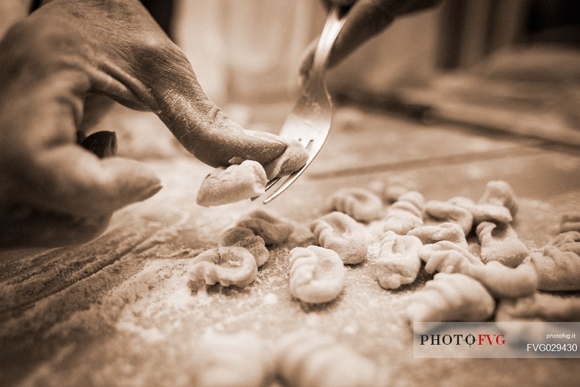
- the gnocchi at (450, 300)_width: 1.8 cm
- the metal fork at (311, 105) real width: 2.1 cm
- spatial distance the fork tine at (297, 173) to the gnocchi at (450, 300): 9.7 cm
